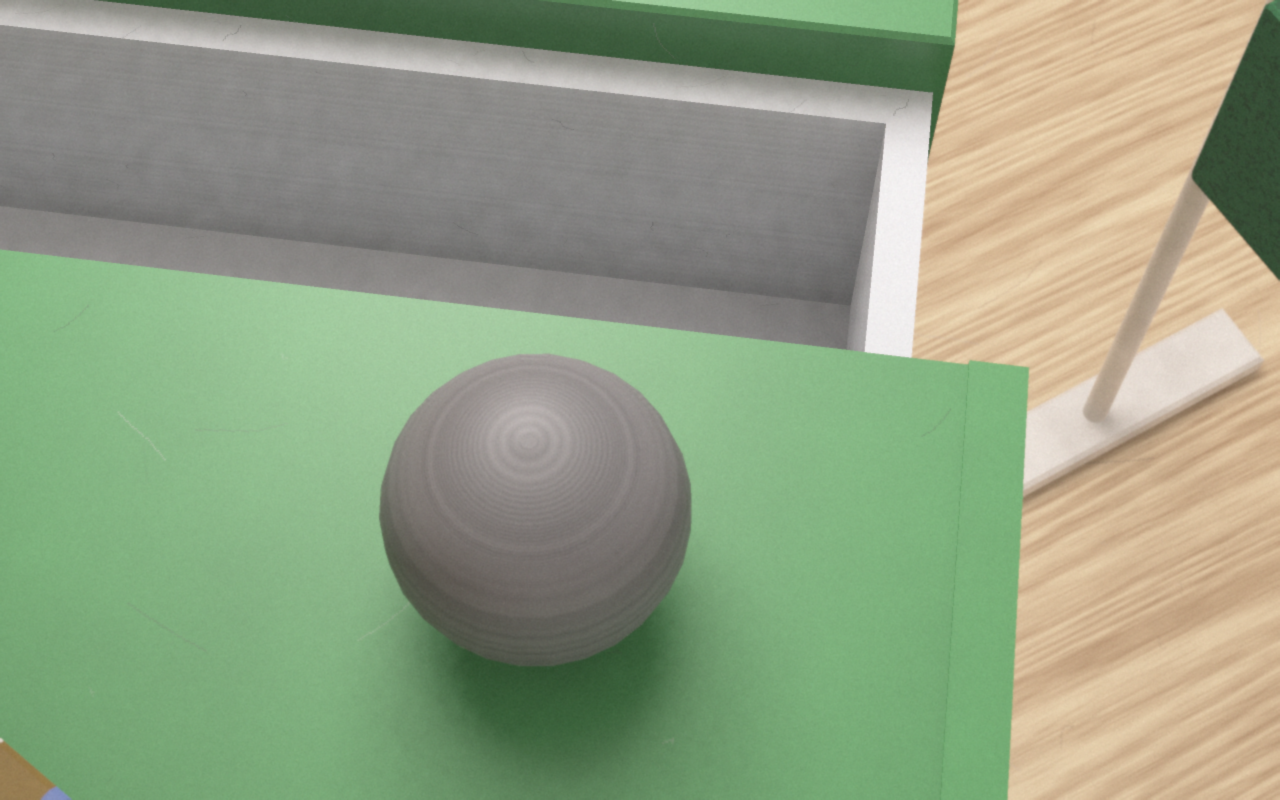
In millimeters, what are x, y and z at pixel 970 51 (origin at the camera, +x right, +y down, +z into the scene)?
(159, -167, 937)

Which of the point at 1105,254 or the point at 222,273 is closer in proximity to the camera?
the point at 222,273

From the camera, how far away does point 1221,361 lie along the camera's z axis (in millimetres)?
847

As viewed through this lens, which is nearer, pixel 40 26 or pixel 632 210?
pixel 40 26

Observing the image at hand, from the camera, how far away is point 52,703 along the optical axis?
0.28 m

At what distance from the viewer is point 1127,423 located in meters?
0.83

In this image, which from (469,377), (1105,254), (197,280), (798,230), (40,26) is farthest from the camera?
(1105,254)

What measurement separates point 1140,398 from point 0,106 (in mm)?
567

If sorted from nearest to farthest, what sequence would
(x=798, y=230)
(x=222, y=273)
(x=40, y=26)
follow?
(x=40, y=26)
(x=798, y=230)
(x=222, y=273)

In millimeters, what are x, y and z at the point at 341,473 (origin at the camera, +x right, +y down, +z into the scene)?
(-45, 11, 294)

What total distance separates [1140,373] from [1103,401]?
0.126ft

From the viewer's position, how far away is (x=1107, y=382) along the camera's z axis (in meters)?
0.80

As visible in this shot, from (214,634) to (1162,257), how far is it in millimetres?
509

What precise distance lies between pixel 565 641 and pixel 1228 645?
603mm

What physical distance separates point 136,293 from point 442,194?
10.1cm

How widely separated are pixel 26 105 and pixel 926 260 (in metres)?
0.56

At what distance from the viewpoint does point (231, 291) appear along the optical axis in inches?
12.15

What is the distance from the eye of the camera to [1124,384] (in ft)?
2.76

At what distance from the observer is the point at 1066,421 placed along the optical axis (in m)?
0.83

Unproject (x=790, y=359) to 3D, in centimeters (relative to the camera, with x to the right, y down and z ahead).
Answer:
(2.3, -0.6, 30.3)

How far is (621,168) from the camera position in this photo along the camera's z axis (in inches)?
14.98

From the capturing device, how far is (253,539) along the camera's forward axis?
28.9 centimetres
